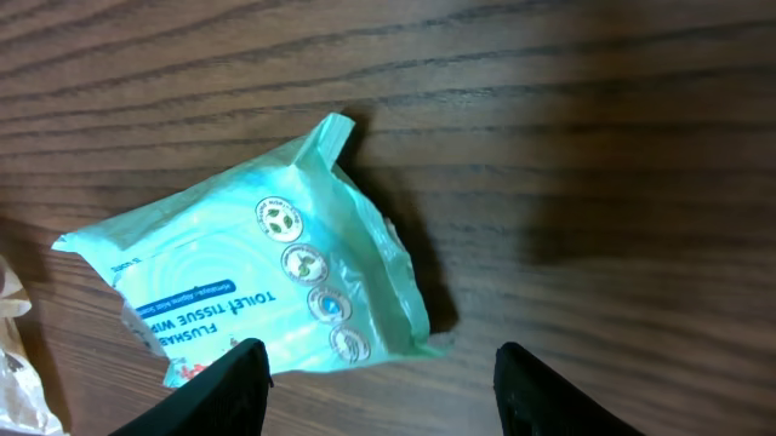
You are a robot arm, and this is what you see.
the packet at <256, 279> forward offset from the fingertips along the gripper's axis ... 2.6 cm
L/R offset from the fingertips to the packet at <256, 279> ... Left by 3.8 cm
